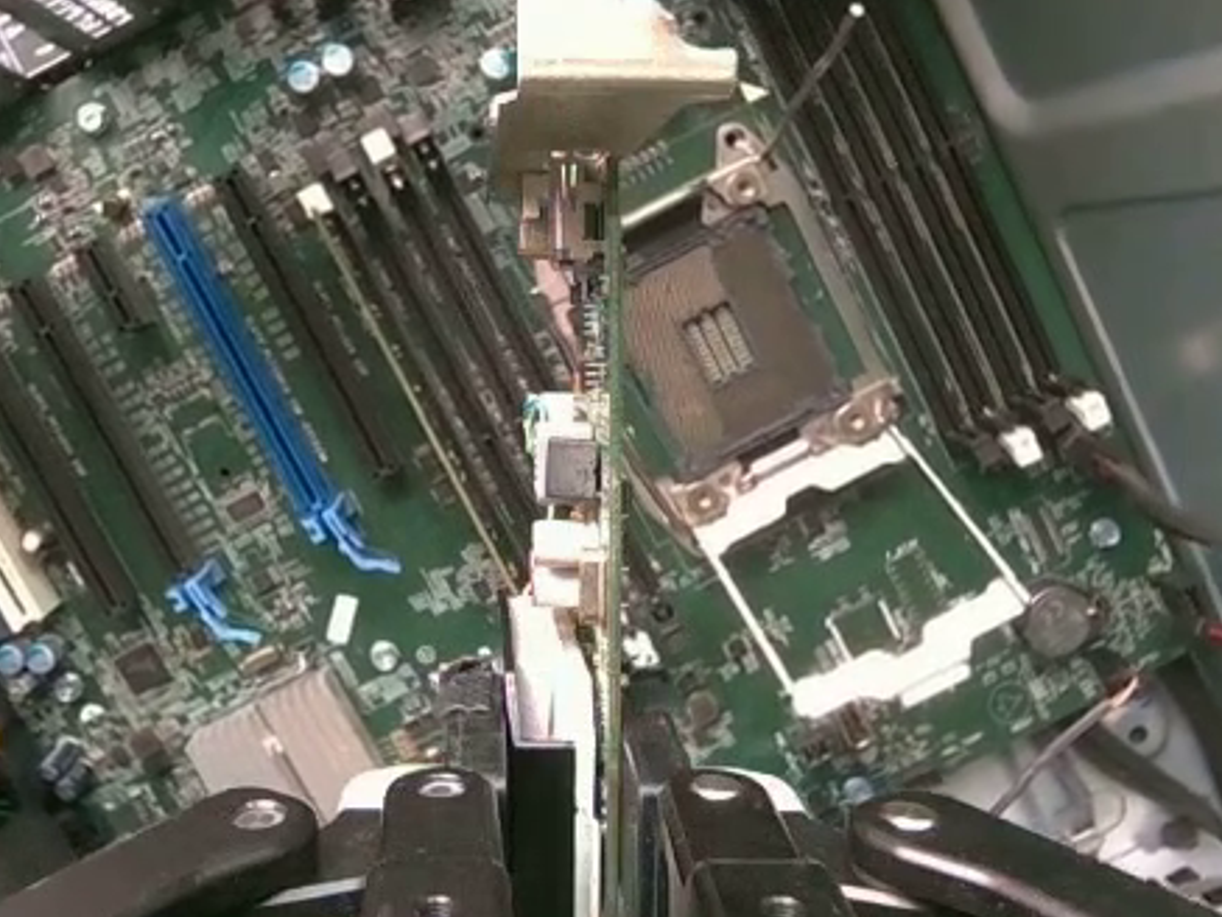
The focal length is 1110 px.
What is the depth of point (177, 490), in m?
0.300
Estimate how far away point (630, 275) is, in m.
0.295
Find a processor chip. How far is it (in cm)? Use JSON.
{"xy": [734, 364], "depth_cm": 30.0}
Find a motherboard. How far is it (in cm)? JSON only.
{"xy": [188, 356], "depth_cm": 29.7}
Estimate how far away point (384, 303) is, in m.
0.294
